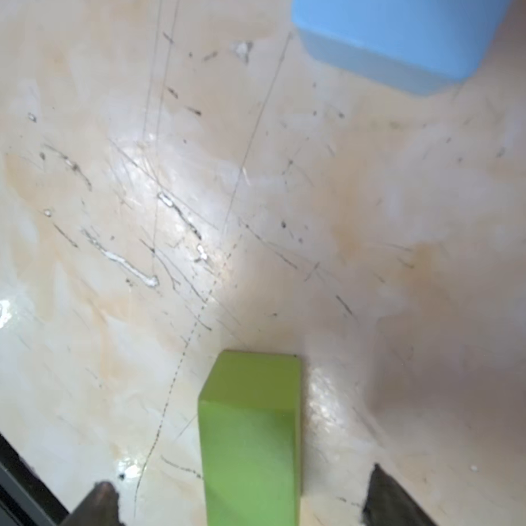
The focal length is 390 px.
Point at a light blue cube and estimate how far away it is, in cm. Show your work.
Location: (396, 14)
Edge pixels: (293, 21), (500, 21)
Size in pixels = 500 − 293 = 207 px
Physical size ≈ 3.1 cm
Distance from the camera = focal length × physical size / size in pixels = 390 × 3.1 / 207 = 5.8 cm
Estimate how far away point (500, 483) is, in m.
0.11
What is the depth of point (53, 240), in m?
0.12
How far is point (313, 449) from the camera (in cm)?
12.1
